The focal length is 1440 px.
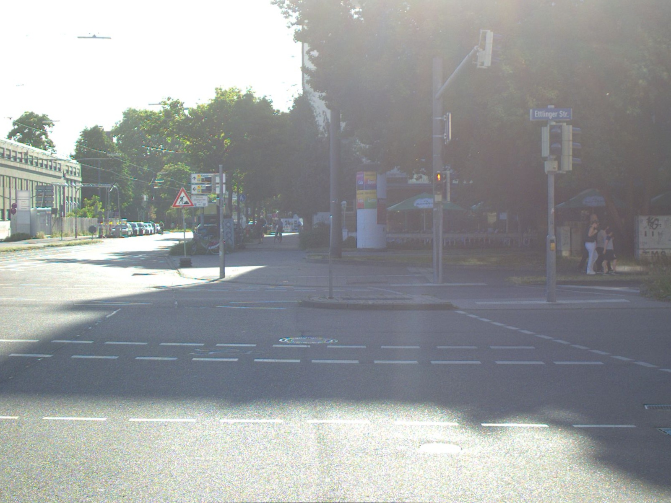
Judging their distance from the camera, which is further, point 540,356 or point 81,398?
point 540,356

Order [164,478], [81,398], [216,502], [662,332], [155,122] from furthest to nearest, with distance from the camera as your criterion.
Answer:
[155,122], [662,332], [81,398], [164,478], [216,502]

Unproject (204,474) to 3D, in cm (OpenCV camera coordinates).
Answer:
(-82, 138, 896)

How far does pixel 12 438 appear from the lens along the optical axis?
10.3 meters

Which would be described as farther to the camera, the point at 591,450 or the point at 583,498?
the point at 591,450

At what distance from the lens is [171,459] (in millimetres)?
9564

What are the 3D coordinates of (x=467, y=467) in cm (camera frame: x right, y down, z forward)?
(88, 143, 956)

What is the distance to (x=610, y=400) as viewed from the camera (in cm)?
1332

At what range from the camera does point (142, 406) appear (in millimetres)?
12329

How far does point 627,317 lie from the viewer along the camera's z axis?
74.5 feet

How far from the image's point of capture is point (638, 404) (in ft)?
42.9

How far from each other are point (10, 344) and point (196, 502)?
1009cm

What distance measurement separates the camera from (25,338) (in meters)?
18.7

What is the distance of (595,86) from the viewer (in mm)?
43200

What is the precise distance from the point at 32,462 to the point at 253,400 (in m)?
3.67

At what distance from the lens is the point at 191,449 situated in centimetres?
1003

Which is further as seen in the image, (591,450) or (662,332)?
(662,332)

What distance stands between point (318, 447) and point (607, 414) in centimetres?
324

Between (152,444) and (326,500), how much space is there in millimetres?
2308

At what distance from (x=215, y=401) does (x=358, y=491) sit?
4.37 m

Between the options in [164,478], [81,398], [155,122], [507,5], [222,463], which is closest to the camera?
[164,478]

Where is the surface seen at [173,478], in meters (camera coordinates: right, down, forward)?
(-0.99, 1.38, 8.79)

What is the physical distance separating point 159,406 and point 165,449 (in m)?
2.29
